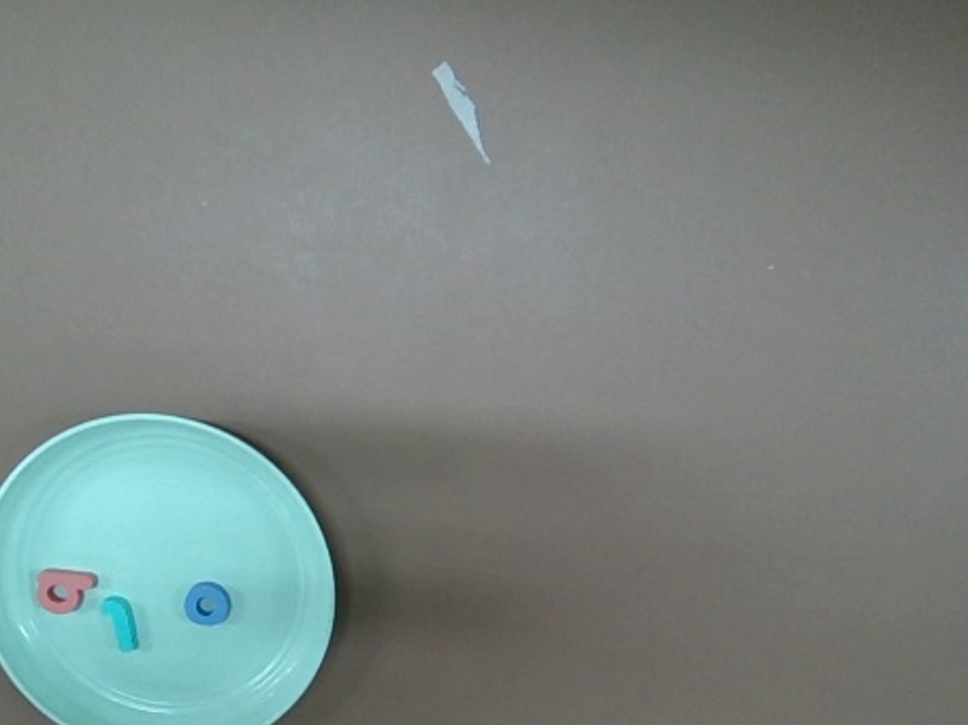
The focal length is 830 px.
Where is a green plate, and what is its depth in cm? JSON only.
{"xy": [158, 506], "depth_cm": 46.6}
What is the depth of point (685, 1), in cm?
41.2
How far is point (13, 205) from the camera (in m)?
0.44
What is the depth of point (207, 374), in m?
0.46
